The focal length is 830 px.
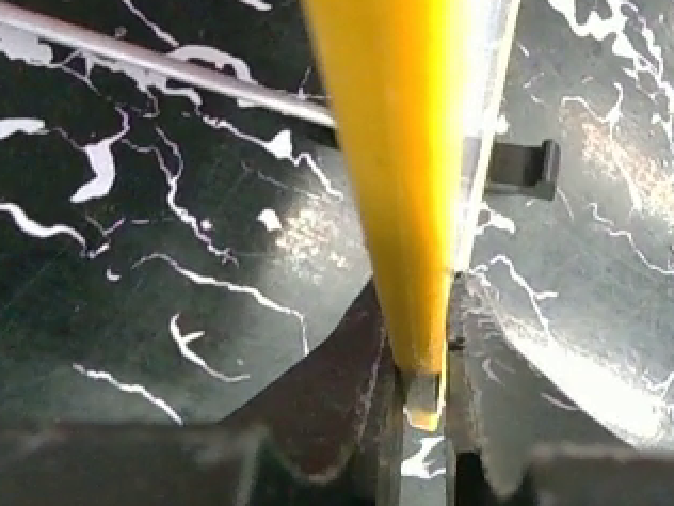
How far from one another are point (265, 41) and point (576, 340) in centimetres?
15.8

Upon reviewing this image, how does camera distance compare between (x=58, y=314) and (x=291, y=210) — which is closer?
(x=58, y=314)

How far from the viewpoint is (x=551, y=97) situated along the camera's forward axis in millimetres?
287

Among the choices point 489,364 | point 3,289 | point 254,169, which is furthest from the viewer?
point 254,169

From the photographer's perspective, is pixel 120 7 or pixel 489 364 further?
pixel 120 7

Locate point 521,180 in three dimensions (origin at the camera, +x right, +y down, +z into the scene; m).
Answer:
(0.060, -0.023, 0.264)

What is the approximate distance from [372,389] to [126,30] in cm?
14.4

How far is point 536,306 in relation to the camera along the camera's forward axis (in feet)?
0.951

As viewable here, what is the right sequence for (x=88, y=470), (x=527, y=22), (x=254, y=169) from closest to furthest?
1. (x=88, y=470)
2. (x=254, y=169)
3. (x=527, y=22)

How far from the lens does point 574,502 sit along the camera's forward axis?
0.040m

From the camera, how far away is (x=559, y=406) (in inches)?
3.58

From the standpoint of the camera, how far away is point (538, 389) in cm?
9.6

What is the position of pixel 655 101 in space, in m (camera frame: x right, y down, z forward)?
(0.127, -0.060, 0.317)

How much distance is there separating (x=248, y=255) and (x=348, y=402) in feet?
0.464

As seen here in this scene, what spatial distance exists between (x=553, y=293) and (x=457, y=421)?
21.2 centimetres

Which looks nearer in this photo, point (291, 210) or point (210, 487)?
point (210, 487)

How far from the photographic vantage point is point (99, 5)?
8.10 inches

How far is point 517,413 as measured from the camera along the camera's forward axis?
3.52 inches

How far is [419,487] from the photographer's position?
267 mm

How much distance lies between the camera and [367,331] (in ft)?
0.392

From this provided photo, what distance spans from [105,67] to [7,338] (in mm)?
68

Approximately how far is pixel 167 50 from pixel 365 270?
85 mm

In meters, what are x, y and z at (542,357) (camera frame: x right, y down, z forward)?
(0.073, 0.037, 0.293)
